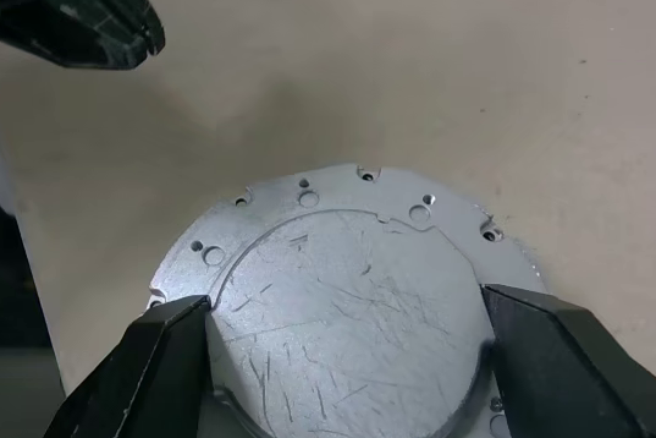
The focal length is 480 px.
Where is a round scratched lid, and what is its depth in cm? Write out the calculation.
Location: (341, 274)
Edge pixels: (242, 196), (461, 416)
Size in pixels = √((461 − 242)² + (416 − 196)²) = 310 px
Physical size ≈ 6.5 cm
Distance = focal length × physical size / size in pixels = 480 × 6.5 / 310 = 10.1 cm
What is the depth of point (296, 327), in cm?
9.4
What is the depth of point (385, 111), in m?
0.160
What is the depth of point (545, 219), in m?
0.139
